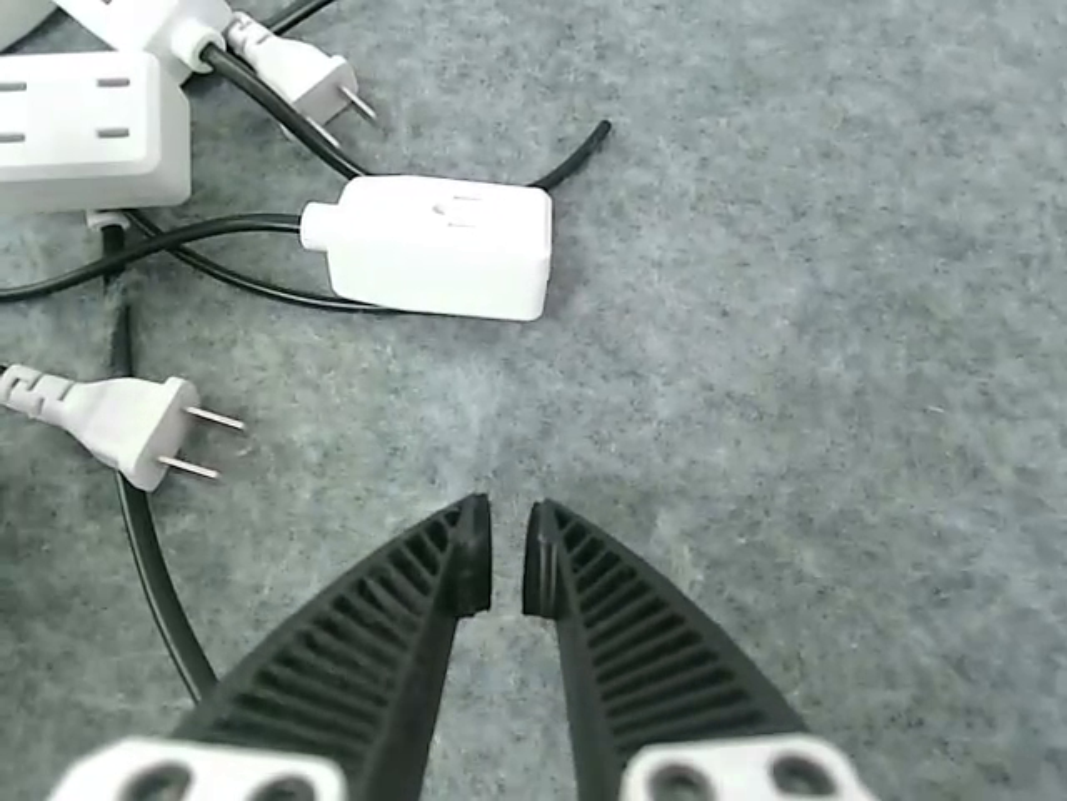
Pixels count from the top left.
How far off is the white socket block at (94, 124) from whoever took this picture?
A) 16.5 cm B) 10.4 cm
A
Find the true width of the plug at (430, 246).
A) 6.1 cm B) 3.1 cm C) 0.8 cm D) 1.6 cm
B
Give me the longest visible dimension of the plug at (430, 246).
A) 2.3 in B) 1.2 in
A
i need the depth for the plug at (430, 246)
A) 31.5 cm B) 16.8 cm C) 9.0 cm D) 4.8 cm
B
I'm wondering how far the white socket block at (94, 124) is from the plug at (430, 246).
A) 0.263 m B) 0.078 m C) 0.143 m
B
